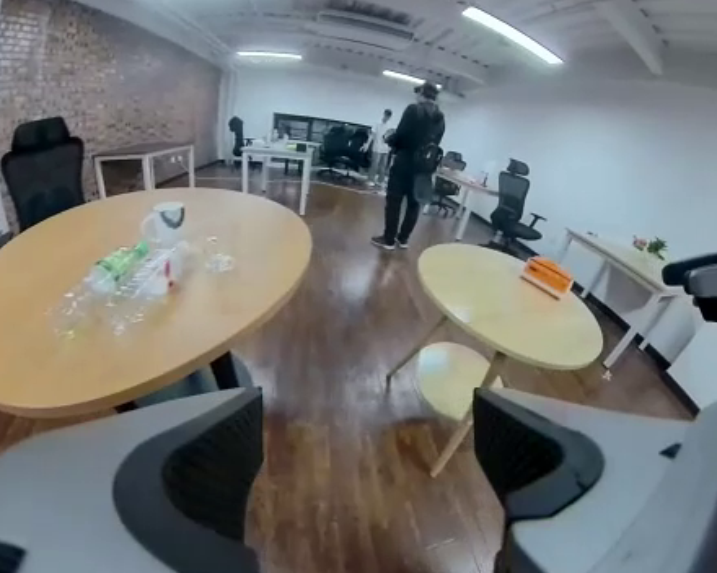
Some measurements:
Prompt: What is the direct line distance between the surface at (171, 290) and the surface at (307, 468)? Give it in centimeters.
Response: Around 78 cm, point to point.

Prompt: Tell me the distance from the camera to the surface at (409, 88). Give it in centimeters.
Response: Roughly 458 cm.

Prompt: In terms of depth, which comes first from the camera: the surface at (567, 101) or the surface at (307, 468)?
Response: Pretty sure it's the surface at (307, 468).

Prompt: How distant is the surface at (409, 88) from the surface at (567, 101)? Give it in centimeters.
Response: It comes to 368 cm.

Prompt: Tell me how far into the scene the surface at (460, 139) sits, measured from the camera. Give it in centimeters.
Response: 458 cm.

